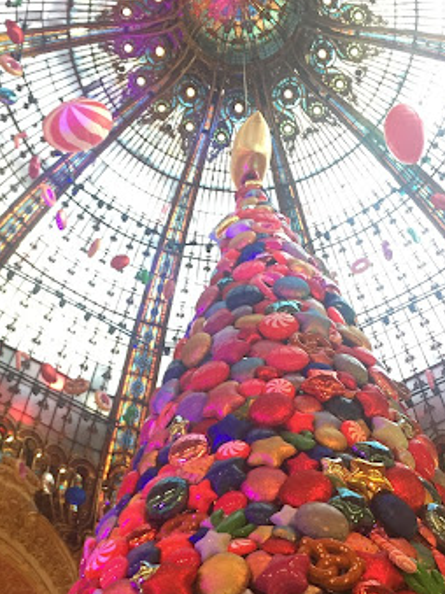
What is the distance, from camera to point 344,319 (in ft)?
20.7

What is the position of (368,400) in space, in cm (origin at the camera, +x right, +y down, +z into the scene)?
(91, 65, 502)

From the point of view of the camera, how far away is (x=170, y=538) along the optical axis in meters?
3.96

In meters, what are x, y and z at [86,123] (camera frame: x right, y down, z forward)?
(-2.04, -2.59, 12.33)

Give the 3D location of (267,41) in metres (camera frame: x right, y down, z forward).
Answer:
(0.89, -5.10, 16.60)

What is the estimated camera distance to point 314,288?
635cm

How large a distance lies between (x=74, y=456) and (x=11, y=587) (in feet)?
9.20

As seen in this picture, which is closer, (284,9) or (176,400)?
(176,400)

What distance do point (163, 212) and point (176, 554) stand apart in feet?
45.3

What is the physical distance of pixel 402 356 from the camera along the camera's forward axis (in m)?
16.7

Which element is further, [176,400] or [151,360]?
[151,360]

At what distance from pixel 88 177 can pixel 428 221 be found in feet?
22.6

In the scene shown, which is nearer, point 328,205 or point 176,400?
point 176,400

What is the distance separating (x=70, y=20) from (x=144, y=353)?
21.7 ft

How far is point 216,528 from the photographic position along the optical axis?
12.9 ft

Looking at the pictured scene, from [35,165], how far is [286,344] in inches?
440

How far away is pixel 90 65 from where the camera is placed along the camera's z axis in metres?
16.3

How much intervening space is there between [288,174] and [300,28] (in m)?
2.84

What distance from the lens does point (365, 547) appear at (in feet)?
12.4

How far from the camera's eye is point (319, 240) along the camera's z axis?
17.2 m

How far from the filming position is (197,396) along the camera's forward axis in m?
5.05
